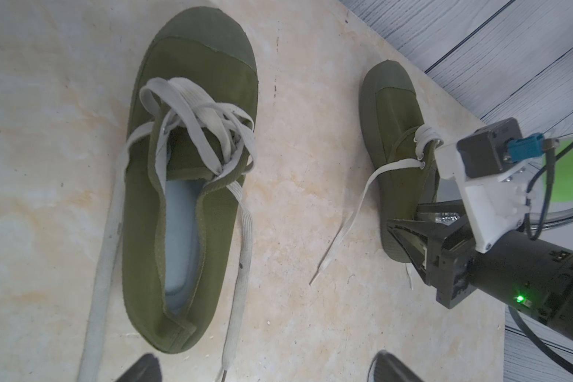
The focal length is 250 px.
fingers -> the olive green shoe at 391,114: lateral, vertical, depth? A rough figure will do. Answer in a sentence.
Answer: For the jaws to reach the olive green shoe at 391,114, they need to travel 170 mm right, 59 mm up and 283 mm forward.
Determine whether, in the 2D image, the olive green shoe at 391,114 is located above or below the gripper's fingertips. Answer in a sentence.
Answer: In the 2D image, the olive green shoe at 391,114 is above the gripper's fingertips.
